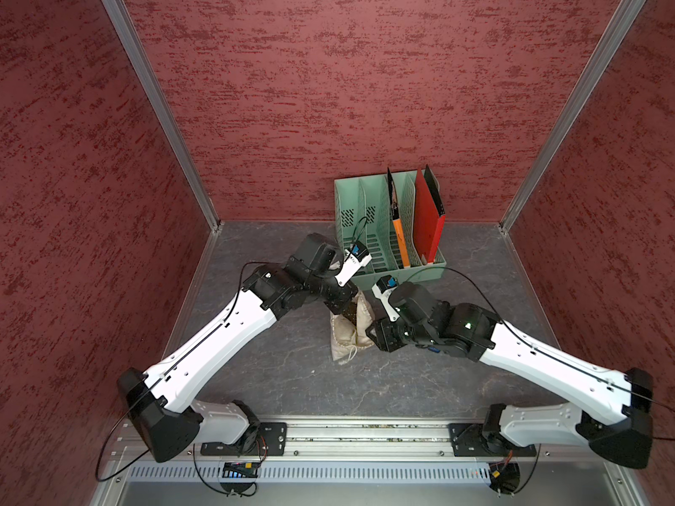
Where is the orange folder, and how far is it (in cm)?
(392, 187), 90.2 cm
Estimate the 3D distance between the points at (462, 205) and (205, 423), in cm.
108.4
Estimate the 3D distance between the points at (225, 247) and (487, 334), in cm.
98.6
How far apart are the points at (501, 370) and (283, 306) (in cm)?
71.2
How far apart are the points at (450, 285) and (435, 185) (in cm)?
35.7
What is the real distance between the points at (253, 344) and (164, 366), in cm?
52.0
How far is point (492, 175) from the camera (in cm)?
110.0
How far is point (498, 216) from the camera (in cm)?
124.8
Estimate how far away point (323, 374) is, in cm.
86.1
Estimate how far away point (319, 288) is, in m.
0.572
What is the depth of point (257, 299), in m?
0.467
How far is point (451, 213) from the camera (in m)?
1.241
